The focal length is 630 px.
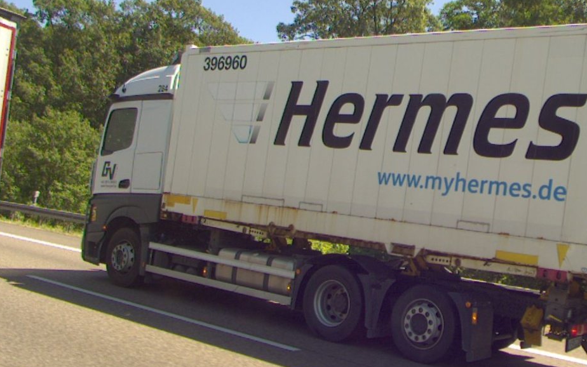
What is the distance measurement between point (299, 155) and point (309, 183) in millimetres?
438

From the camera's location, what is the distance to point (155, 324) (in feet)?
26.8

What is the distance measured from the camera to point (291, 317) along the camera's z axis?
390 inches

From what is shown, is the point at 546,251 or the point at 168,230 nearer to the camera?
the point at 546,251

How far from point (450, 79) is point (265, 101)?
302cm

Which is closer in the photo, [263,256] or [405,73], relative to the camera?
[405,73]

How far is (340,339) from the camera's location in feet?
27.3

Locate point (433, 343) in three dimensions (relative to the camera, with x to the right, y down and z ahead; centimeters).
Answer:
(166, 185, 727)

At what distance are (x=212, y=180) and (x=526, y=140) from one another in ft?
16.5

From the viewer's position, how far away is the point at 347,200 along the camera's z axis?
26.9 ft

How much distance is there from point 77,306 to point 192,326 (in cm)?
162

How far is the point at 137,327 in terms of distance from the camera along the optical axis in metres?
7.83

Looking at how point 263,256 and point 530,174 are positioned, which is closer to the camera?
point 530,174

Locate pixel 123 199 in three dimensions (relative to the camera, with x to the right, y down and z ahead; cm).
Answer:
(-287, 29, 1160)

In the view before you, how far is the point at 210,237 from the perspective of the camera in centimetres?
1112

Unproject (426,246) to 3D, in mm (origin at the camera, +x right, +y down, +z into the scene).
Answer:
(1576, 712, 7292)

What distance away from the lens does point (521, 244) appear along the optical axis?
6.54 metres

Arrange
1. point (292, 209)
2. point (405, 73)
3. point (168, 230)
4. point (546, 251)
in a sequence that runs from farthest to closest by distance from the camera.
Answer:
1. point (168, 230)
2. point (292, 209)
3. point (405, 73)
4. point (546, 251)

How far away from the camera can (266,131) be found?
9339mm

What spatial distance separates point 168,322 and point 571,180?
528 cm

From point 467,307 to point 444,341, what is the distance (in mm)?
687

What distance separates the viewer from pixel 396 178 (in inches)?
305

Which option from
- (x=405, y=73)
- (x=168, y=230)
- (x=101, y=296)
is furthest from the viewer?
(x=168, y=230)
